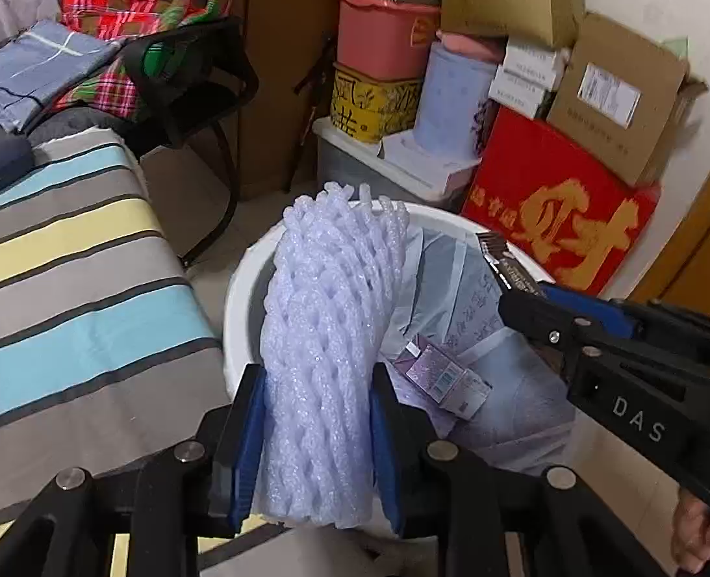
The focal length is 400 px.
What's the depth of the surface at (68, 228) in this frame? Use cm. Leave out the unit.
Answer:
23.4
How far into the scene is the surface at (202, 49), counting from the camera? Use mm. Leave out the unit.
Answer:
593
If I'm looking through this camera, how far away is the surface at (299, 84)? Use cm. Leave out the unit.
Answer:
93.9
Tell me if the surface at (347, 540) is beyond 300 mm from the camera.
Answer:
No.
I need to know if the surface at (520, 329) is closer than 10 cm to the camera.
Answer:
No.
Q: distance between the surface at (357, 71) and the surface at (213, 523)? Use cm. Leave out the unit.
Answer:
99.2
